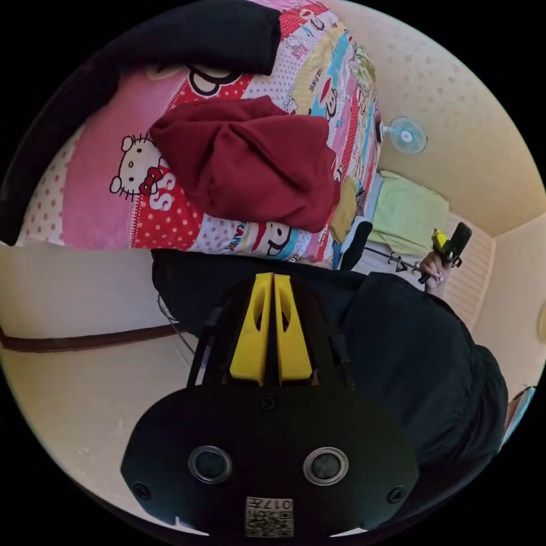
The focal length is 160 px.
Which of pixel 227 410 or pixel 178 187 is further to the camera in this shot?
pixel 178 187

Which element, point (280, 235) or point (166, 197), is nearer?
point (166, 197)

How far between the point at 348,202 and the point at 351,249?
27.4 centimetres

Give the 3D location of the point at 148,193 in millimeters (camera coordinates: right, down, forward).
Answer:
(-155, -104, 141)

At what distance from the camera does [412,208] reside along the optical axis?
148.1cm

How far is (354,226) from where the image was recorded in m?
0.84

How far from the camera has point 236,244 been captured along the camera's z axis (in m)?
0.30

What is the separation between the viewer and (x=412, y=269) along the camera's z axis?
5.796 ft

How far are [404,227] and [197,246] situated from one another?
7.485 feet

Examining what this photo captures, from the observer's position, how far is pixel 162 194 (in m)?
0.15

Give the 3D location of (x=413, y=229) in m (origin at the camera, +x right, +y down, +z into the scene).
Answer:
(1.749, -0.626, 1.531)

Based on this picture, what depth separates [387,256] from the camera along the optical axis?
76.12 inches

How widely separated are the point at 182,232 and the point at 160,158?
4.28 inches

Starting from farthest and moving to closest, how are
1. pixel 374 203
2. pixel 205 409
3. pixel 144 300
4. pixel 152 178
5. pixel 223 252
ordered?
1. pixel 374 203
2. pixel 144 300
3. pixel 223 252
4. pixel 152 178
5. pixel 205 409

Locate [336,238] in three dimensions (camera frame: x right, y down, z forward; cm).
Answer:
(30.1, -19.8, 74.6)

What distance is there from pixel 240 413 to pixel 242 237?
0.29 metres

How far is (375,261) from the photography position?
2095 mm

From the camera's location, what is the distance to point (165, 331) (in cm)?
73.3

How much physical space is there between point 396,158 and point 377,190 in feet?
1.68

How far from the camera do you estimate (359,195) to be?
2.722 feet

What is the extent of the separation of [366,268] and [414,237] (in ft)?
2.76

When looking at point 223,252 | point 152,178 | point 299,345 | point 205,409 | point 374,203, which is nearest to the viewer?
point 205,409

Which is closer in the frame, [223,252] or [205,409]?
[205,409]
